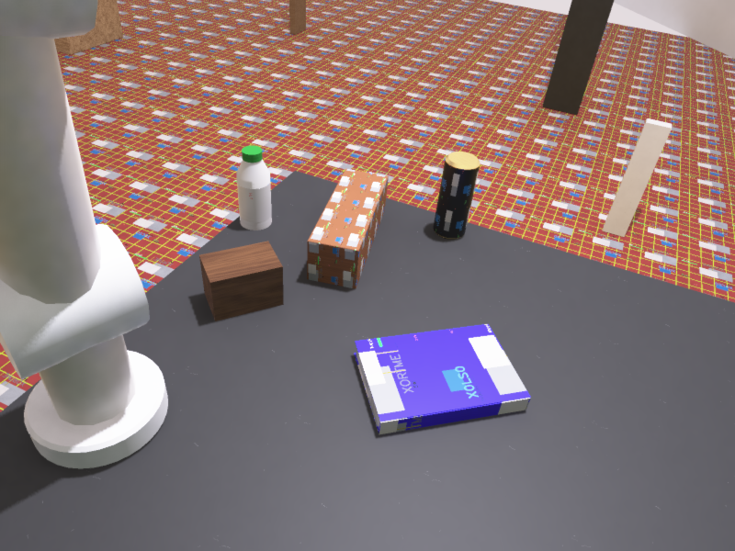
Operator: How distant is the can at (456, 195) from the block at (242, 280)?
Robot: 14.0 inches
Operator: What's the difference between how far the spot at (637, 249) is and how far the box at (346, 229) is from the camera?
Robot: 48.6 inches
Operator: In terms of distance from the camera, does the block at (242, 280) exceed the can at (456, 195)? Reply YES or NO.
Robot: NO
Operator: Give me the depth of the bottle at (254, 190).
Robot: 33.9 inches
